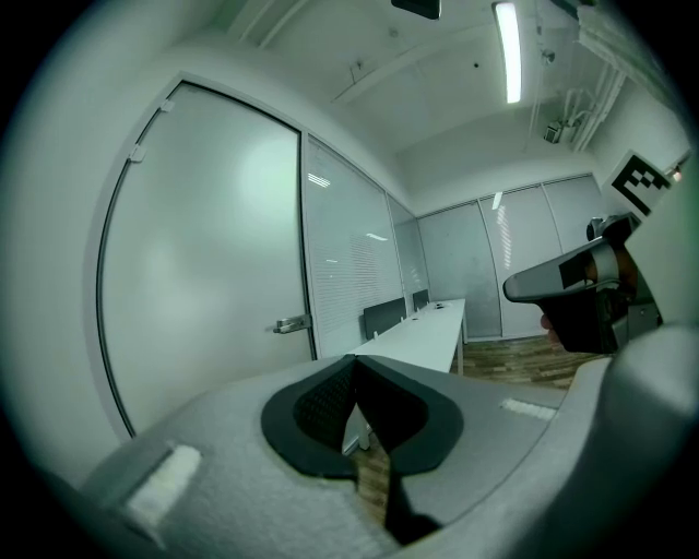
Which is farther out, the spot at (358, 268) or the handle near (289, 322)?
Looks like the spot at (358, 268).
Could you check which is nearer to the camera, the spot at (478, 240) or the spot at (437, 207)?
The spot at (478, 240) sits closer.
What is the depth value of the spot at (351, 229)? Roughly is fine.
1.2 m, roughly.
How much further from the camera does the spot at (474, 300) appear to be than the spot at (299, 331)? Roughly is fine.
My estimate is 1.5 m.
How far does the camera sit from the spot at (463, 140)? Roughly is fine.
Maybe 2.1 m.
